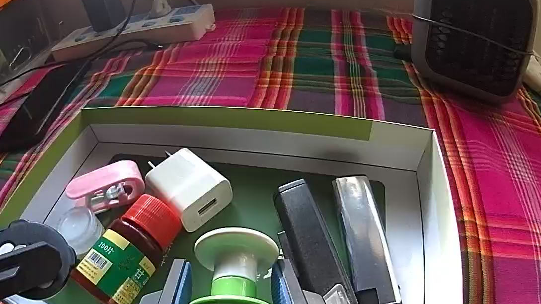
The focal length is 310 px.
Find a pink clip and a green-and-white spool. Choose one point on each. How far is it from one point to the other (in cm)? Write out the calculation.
Pink clip: at (107, 181), depth ~ 16.7 cm
Green-and-white spool: at (236, 275), depth ~ 10.6 cm
Difference in the image plane ~ 8.1 cm
Depth difference = 16.7 - 10.6 = 6.1 cm
Total distance = sqrt(difference in the image plane**2 + depth difference**2) = sqrt(8.1**2 + 6.1**2) = 10.1 cm
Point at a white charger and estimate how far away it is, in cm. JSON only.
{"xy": [189, 189], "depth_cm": 15.6}
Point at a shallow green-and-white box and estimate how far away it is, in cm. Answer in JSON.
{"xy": [427, 206], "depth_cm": 13.8}
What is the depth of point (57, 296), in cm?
14.8
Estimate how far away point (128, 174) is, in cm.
17.2
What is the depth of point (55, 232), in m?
0.141
